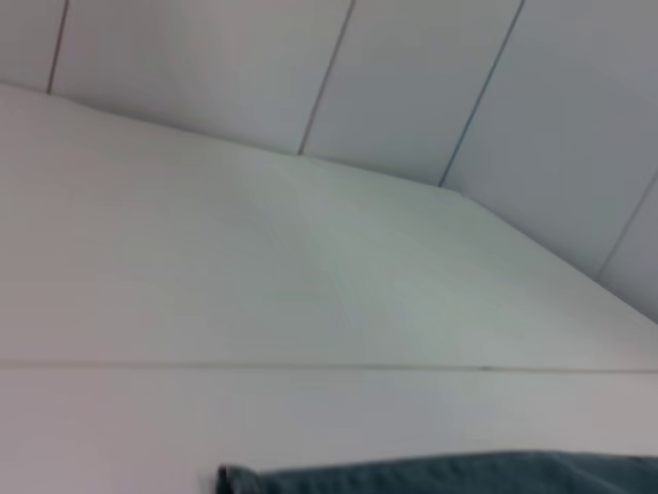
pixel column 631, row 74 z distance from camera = 1.045 metres
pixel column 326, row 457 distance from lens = 0.388 metres
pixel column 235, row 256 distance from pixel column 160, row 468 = 0.291 metres
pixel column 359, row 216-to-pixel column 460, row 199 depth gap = 0.366 metres
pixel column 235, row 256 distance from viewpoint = 0.603 metres
